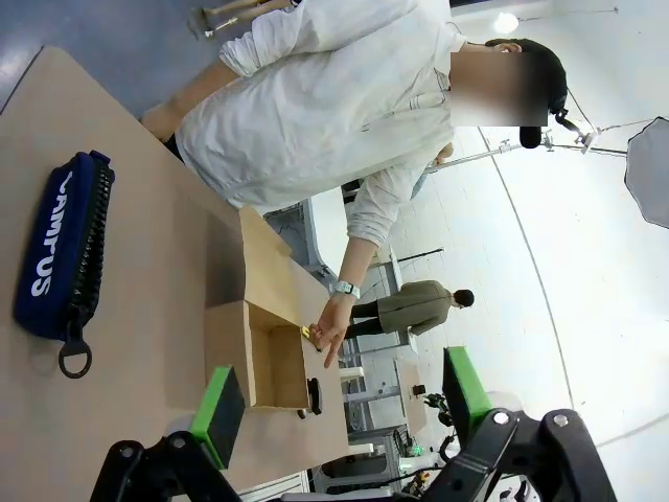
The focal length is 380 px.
- the surface at (76,20) distance from viewpoint: 119.9 cm
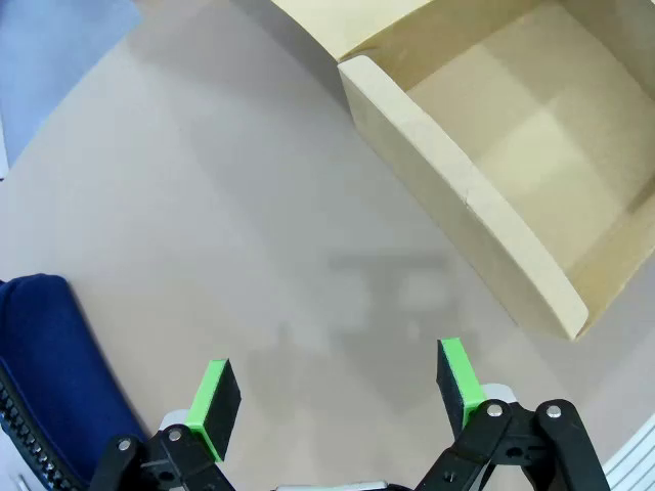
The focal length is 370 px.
- the surface at (11,217) distance from viewpoint: 31.4 cm
